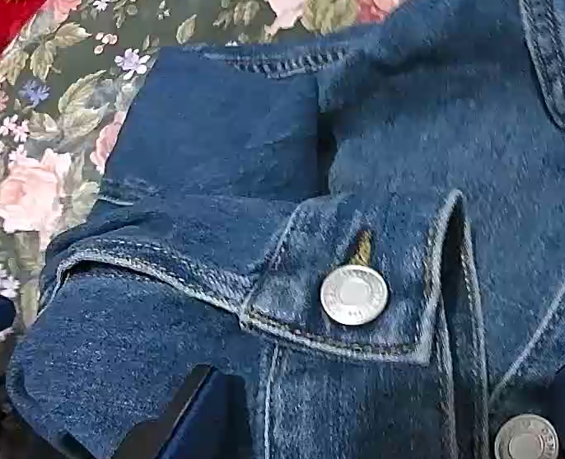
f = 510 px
Query: If I'm looking through this camera, how far away is the spot at [553, 233]?
Result: 0.126 meters.
Query: Which one's further back, the spot at [183, 353] or the spot at [297, 42]?
Result: The spot at [297, 42].
Query: distance the spot at [315, 141] and the spot at [155, 129]
Result: 0.104 meters.
Query: Compared with the spot at [263, 423], is the spot at [315, 141] closer to the camera? (Y/N)
Result: N.
Query: Estimate how far from the lens the spot at [155, 129] is.
Result: 0.259 meters.
Query: The spot at [297, 42] from the spot at [141, 358], distance?
Result: 0.177 meters.
Query: What's the z-distance of the spot at [141, 358] from the camera?
Result: 0.128 meters.
